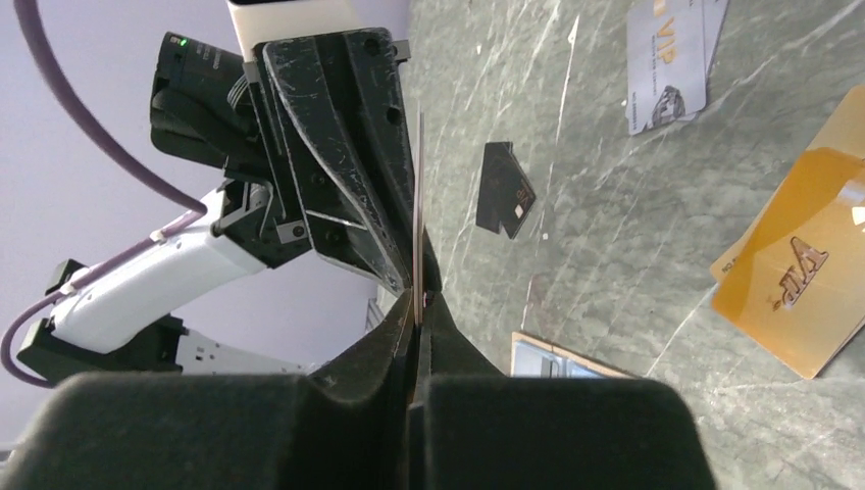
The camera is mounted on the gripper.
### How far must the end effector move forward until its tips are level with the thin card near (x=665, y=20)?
The thin card near (x=665, y=20): 19.3 centimetres.

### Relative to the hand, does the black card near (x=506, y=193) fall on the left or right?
My answer: right.

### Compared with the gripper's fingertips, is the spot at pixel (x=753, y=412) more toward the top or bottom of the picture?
The spot at pixel (x=753, y=412) is closer to the bottom edge than the gripper's fingertips.

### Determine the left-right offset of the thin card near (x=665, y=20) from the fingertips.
Maybe 14.1 centimetres right.

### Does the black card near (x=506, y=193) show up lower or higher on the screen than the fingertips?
The black card near (x=506, y=193) is higher in the image.

